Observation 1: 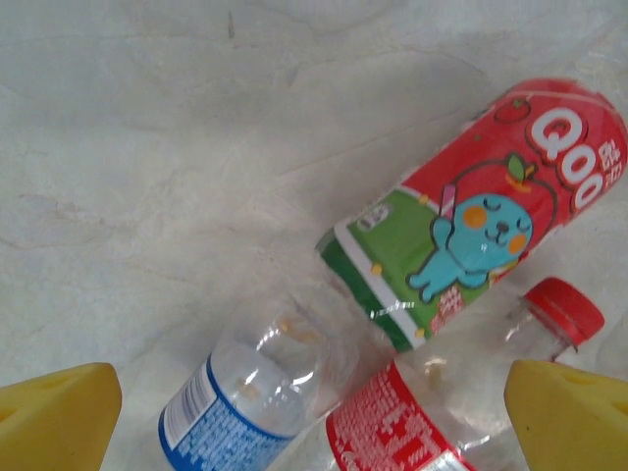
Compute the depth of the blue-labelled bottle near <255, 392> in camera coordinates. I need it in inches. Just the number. 6.5
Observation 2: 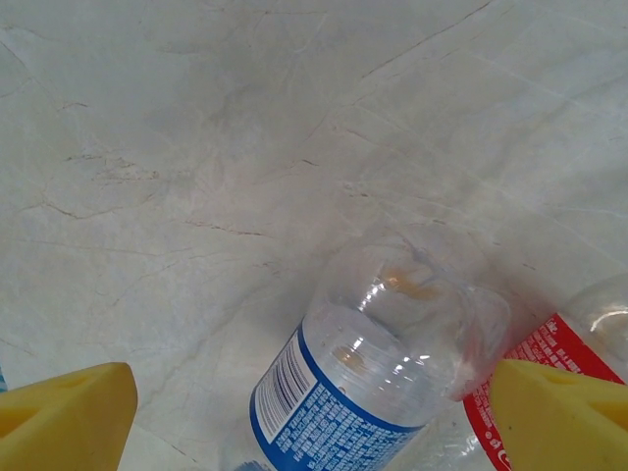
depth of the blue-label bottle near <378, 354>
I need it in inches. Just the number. 4.8
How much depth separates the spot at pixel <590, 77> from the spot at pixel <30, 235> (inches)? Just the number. 3.2
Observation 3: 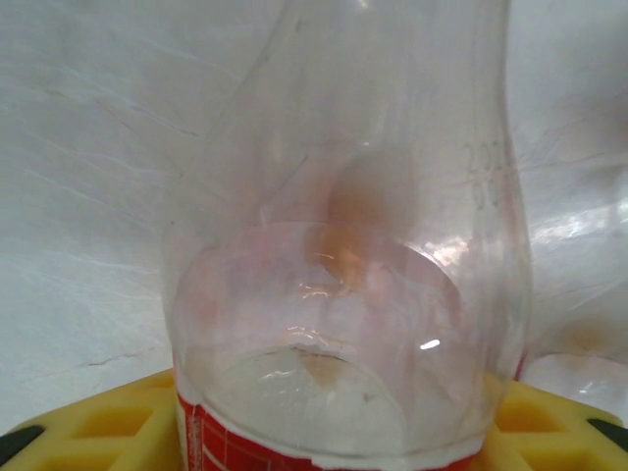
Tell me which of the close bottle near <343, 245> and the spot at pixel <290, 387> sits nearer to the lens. spot at pixel <290, 387>
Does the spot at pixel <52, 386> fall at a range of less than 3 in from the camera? Nope.
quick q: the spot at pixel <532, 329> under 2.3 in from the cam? Nope.
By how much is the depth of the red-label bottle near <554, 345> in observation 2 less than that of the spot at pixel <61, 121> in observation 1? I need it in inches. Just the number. 3.7
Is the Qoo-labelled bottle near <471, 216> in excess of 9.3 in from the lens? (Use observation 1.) Nope.
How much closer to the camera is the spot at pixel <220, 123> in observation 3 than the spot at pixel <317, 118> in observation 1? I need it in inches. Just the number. 3.8
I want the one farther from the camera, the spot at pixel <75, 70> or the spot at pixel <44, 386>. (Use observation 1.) spot at pixel <75, 70>
